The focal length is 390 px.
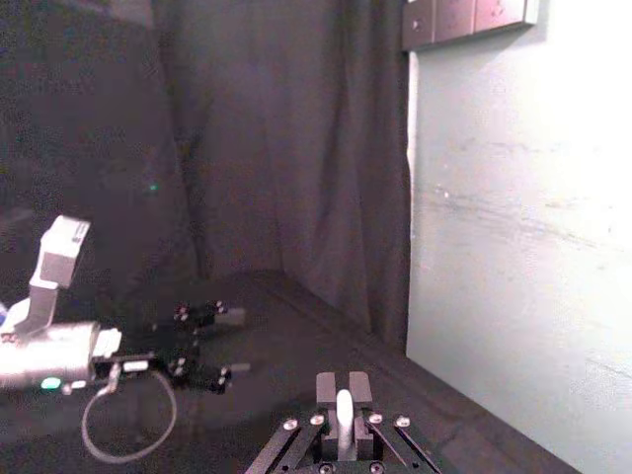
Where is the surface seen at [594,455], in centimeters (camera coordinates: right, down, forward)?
(48.5, 37.9, 67.0)

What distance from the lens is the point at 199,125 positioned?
788 mm

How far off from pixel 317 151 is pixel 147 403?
0.598m

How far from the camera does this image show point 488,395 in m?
0.836

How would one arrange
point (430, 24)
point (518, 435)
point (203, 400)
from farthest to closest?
point (430, 24) → point (203, 400) → point (518, 435)

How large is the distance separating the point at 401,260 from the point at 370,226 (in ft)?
0.351

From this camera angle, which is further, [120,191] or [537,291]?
[120,191]

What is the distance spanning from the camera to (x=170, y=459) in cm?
40.6

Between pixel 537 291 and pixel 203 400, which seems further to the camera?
pixel 537 291

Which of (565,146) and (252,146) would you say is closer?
(565,146)

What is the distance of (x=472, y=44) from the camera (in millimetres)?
719

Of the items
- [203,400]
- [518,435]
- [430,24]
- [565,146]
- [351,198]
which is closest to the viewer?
[518,435]

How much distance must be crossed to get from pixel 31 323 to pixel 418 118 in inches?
31.04

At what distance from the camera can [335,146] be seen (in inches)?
34.51

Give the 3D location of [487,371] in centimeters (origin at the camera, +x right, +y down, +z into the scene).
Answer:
(36.8, 28.8, 82.7)

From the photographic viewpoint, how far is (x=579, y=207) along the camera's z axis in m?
0.617

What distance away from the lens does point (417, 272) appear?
37.48 inches

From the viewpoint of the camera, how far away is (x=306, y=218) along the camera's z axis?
0.922 m

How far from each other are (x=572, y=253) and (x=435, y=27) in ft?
1.573

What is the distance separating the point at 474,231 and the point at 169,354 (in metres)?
0.631

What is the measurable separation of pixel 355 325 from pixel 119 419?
1.206 feet

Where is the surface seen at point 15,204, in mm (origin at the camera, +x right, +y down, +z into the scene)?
(-543, -59, 697)

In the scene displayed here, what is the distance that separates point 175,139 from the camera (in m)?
0.777
